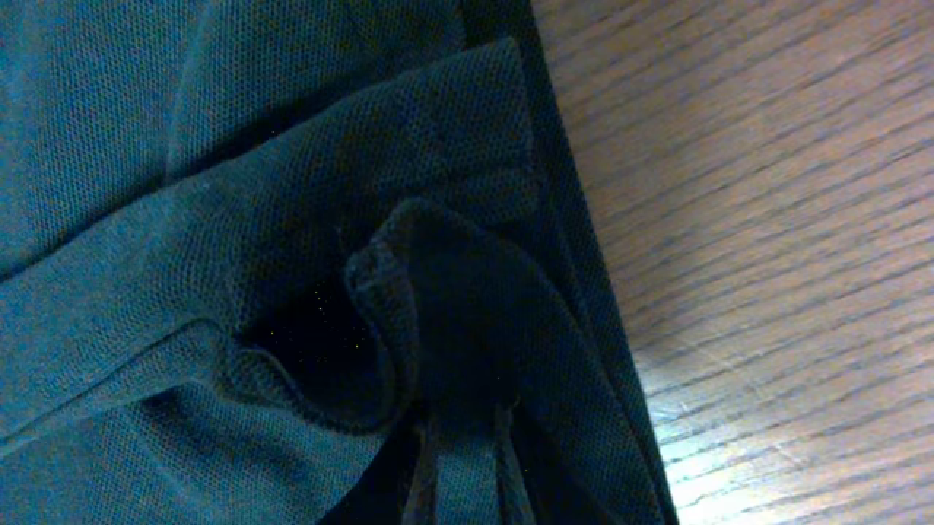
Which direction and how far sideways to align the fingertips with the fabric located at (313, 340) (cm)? 3.3 cm to the left
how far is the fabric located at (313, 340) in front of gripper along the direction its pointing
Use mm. 15 mm
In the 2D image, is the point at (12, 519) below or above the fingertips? below
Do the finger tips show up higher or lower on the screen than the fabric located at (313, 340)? lower
